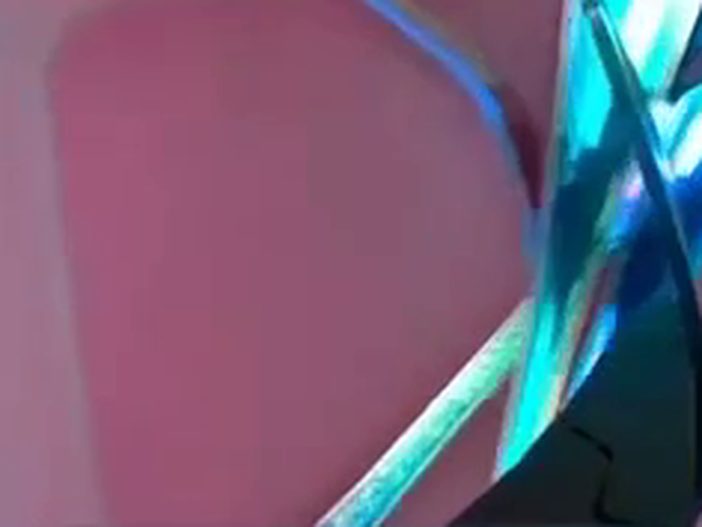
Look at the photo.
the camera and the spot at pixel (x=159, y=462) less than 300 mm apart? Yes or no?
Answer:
Yes.
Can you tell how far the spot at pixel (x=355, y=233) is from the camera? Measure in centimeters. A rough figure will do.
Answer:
18 cm.
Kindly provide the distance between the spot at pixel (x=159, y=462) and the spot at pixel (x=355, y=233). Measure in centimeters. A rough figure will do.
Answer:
6 cm.
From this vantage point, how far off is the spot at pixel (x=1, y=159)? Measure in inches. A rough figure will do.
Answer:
8 in.
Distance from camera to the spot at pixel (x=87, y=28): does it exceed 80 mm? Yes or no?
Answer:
Yes.
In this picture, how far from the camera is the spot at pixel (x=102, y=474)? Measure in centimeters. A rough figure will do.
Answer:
20 cm.
